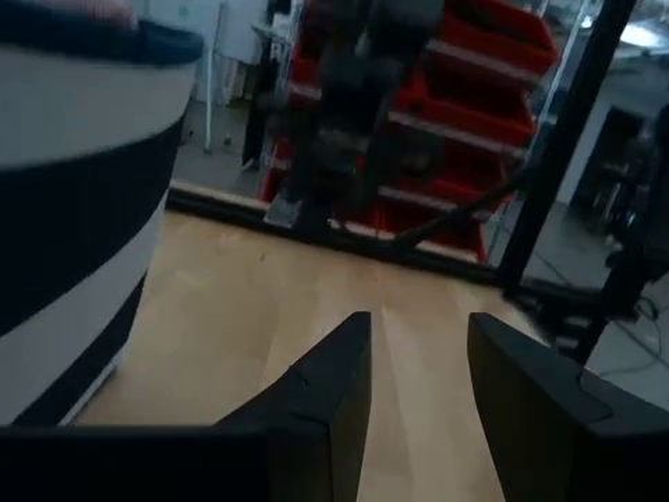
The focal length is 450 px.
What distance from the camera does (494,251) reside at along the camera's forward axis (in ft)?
7.49

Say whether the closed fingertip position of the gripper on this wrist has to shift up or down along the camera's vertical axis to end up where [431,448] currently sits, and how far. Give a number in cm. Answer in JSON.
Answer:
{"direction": "down", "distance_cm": 14.6}

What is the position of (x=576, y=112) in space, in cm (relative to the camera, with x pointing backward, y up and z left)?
(-68.1, 22.1, -38.5)

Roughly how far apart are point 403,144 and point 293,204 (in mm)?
477

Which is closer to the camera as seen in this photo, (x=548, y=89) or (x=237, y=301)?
(x=237, y=301)

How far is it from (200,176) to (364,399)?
12.133ft

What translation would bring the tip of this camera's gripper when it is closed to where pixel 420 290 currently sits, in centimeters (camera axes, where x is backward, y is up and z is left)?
(-58.7, -4.2, -11.3)

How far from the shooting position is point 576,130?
69.2 centimetres

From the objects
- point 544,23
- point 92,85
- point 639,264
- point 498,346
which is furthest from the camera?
point 544,23

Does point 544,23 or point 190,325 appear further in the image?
point 544,23

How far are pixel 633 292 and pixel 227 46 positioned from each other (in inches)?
182.61

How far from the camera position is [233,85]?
518.9 centimetres

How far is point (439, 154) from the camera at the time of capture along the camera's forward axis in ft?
1.41

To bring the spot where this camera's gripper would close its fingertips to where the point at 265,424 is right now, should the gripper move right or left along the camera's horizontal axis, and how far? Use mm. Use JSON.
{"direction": "left", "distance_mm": 30}

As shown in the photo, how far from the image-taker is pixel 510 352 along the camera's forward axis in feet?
0.26

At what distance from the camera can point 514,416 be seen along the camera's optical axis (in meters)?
0.07

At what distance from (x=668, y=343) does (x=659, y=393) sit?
96.1cm

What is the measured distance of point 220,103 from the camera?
529.0cm

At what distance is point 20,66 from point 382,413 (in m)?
0.36

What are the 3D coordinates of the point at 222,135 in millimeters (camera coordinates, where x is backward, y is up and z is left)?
(-5286, 1307, 1260)

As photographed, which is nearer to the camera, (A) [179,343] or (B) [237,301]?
(A) [179,343]

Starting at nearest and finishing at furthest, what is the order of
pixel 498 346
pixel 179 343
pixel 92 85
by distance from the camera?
1. pixel 498 346
2. pixel 92 85
3. pixel 179 343

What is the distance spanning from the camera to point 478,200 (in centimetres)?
75.1

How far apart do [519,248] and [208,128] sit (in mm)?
5006

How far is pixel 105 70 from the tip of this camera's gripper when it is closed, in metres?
0.12

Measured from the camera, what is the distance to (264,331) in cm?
48.0

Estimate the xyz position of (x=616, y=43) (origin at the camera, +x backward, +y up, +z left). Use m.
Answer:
(-0.639, 0.314, -0.426)
